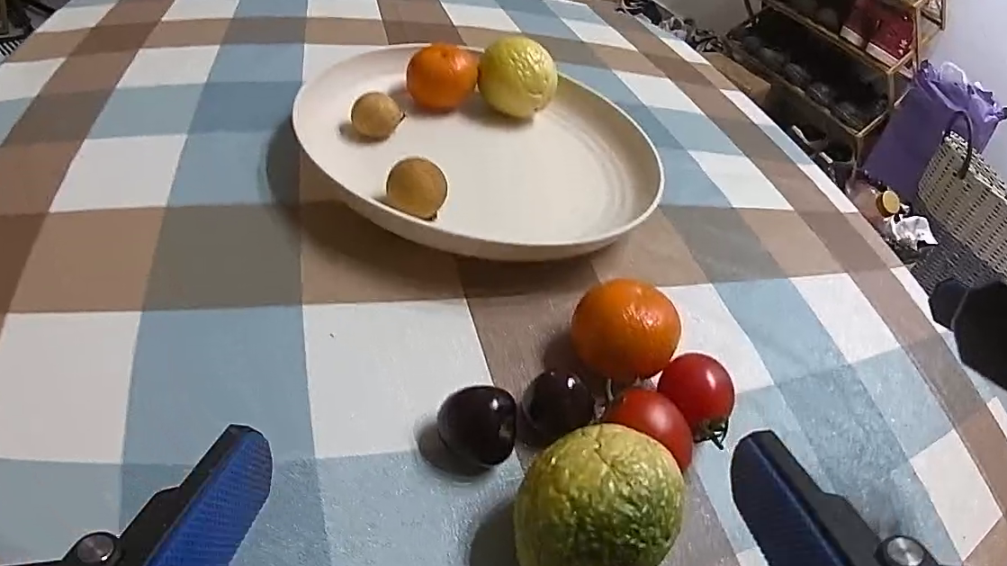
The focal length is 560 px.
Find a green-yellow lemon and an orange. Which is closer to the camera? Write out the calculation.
Green-yellow lemon: at (598, 523), depth ≈ 12.7 cm
Orange: at (624, 329), depth ≈ 19.4 cm
Depths: 12.7 < 19.4
Answer: green-yellow lemon
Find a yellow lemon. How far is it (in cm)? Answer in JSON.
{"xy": [516, 76], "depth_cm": 31.3}
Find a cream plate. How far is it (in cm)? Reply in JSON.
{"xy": [559, 185], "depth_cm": 30.0}
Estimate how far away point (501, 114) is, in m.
0.343
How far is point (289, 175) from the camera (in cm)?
26.1
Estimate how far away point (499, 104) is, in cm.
32.7
